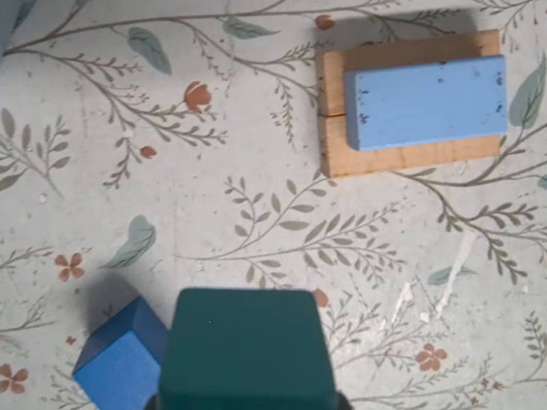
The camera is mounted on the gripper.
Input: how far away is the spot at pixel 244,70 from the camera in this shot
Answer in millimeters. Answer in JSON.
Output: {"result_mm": 197}
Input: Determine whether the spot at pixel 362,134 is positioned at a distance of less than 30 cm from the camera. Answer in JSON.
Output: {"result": true}
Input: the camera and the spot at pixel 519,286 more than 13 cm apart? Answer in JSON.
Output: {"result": true}
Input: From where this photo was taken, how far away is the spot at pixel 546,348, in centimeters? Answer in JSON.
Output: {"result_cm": 25.0}
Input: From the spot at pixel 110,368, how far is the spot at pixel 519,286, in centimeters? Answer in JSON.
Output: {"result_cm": 18.9}
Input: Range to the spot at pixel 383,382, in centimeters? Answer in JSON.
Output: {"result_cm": 24.0}
